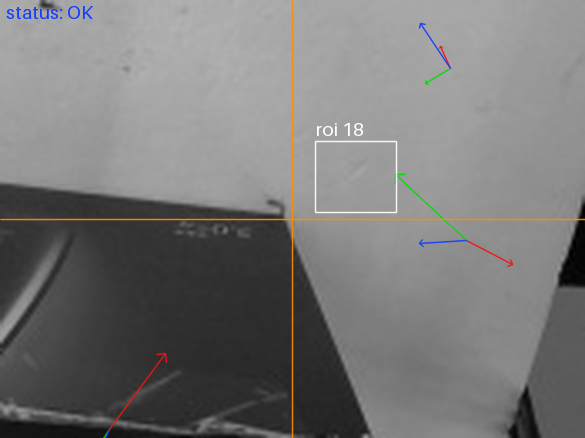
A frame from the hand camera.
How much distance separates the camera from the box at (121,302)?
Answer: Approximately 22.7 cm.
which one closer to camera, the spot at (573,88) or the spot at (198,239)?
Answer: The spot at (198,239), I think.
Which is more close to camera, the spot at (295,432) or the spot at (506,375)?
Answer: The spot at (295,432) is the nearer one.
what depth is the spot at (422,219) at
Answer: Roughly 34.9 cm from the viewpoint.
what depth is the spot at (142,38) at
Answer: Its depth is about 29.7 cm.
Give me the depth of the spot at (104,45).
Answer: Roughly 29.6 cm.
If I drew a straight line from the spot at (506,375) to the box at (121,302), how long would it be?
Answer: Somewhere around 23.6 cm.
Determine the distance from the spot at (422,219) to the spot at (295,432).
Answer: About 18.4 cm, straight-line.
